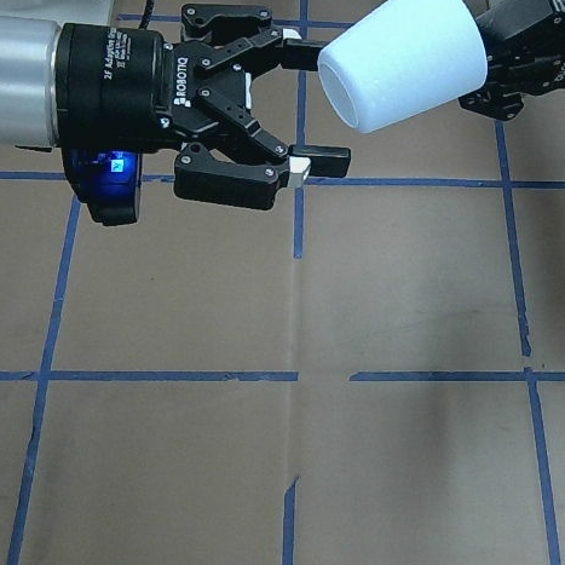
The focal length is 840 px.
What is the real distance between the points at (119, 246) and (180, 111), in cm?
44.6
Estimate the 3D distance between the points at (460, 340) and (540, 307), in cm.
9.7
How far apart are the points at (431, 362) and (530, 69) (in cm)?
38.1
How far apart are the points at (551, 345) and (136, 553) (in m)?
0.454
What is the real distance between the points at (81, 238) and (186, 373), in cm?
20.2
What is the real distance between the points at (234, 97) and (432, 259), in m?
0.454
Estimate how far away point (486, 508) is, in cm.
79.5
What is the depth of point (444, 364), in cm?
86.4
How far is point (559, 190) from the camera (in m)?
0.982
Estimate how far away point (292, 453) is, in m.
0.813
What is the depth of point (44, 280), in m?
0.899
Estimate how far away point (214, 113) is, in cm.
50.2
